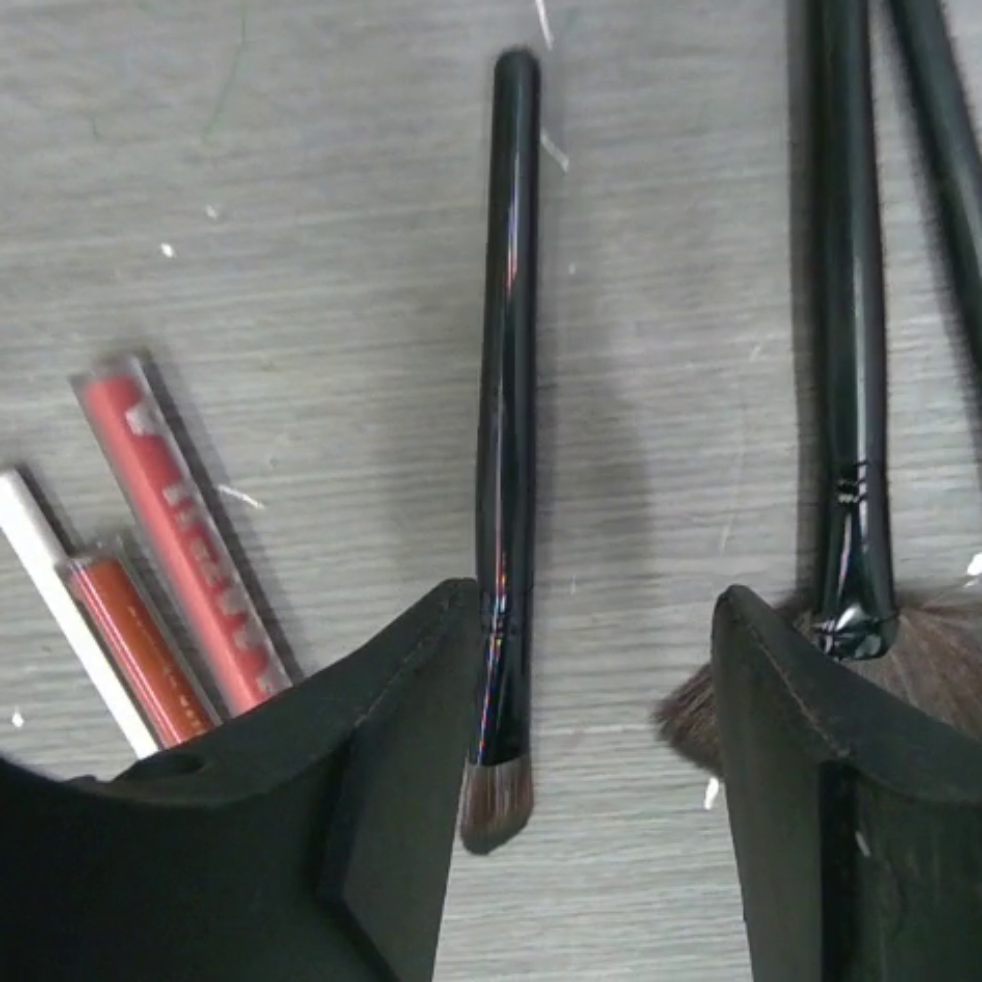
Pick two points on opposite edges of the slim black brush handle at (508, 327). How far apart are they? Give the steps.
Actual size ≈ 14.2 cm
Endpoints: (499, 763), (515, 51)
Apparent size = √((515 - 499)² + (763 - 51)²) = 712 px
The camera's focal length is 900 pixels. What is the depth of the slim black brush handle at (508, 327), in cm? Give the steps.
Depth = focal length · actual size / apparent size = 900 · 14.2 / 712 = 17.9 cm
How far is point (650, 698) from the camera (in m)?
0.20
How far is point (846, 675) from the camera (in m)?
0.10
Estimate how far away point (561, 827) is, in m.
0.21
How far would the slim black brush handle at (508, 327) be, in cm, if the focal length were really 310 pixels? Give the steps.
Depth = focal length · actual size / apparent size = 310 · 14.2 / 712 = 6.2 cm
